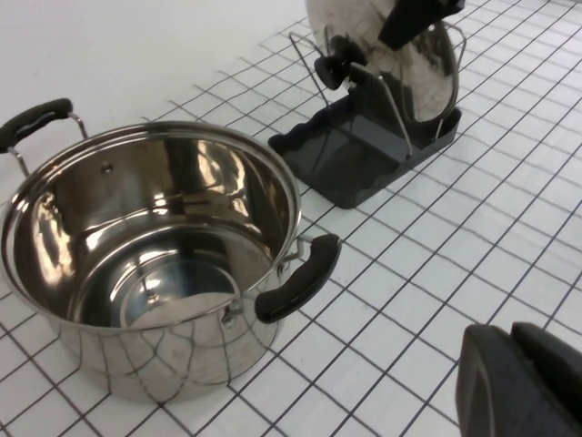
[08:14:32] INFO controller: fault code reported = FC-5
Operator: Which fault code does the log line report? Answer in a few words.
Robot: FC-5
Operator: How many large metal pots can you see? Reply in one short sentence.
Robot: I can see one large metal pot.
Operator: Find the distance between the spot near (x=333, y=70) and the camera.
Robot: That's 55.8 cm.
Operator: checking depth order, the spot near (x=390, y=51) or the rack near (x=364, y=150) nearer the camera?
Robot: The spot near (x=390, y=51), it seems.
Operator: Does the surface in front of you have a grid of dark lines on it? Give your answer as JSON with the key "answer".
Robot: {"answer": "yes"}
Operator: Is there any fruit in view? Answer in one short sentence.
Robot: No, there is no fruit in view.
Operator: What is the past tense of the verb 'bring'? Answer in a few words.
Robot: Brought
